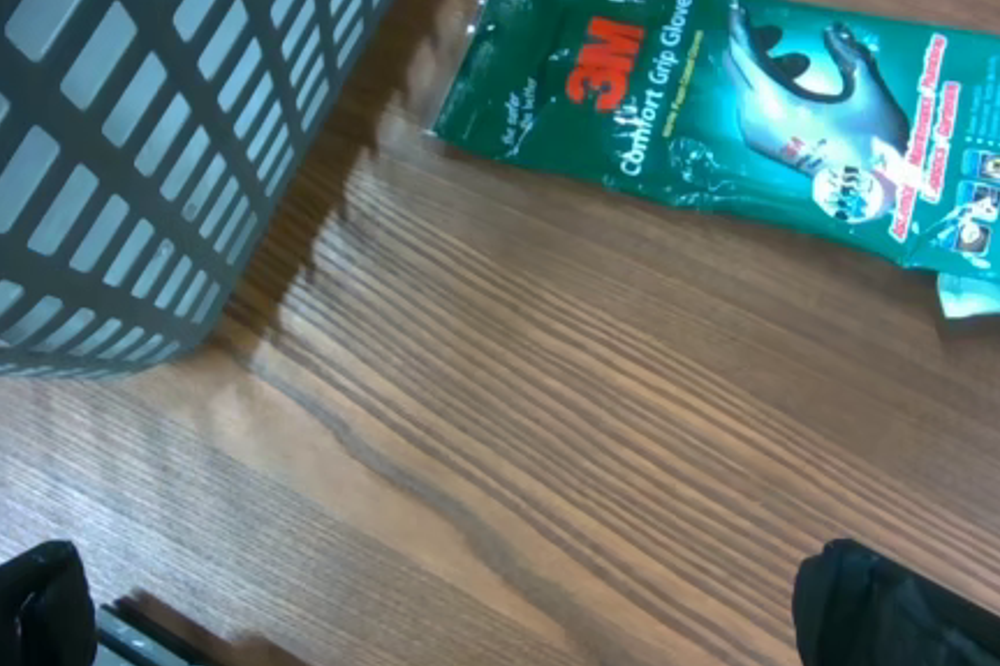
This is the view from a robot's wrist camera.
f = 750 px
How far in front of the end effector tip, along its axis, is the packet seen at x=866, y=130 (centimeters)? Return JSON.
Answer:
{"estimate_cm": 30.4}
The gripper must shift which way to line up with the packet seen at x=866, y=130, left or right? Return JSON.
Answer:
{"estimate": "right"}
